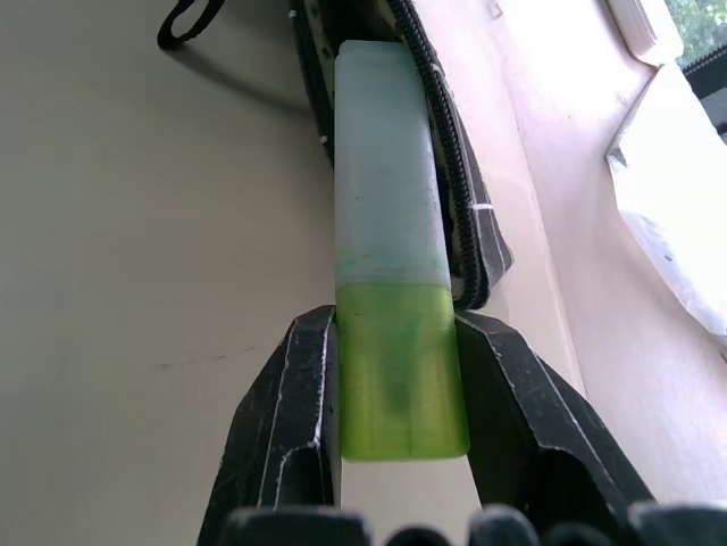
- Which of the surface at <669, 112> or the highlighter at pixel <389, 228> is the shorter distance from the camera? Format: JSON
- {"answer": "highlighter at pixel <389, 228>"}
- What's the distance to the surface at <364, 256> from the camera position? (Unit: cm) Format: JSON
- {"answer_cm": 9.5}
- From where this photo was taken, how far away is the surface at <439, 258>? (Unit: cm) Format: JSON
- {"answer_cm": 9.6}
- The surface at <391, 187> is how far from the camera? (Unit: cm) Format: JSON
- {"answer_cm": 10.2}
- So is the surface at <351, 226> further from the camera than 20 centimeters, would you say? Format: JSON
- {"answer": false}
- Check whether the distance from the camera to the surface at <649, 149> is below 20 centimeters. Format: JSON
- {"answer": false}
